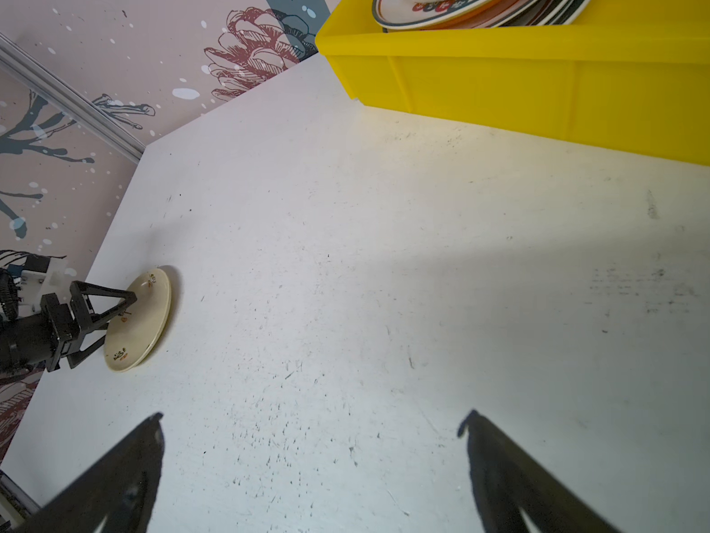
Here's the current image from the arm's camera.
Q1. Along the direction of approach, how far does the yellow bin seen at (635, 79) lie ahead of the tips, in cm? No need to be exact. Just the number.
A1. 14

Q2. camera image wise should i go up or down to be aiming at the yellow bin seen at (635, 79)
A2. up

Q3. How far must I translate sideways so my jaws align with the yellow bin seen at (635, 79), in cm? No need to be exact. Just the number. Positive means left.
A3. -19

